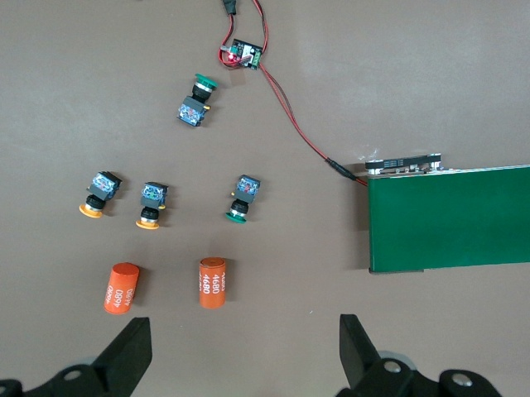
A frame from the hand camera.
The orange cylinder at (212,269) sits 21.6in from the camera.
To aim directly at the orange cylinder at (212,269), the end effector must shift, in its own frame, down.
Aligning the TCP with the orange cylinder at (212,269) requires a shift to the left.
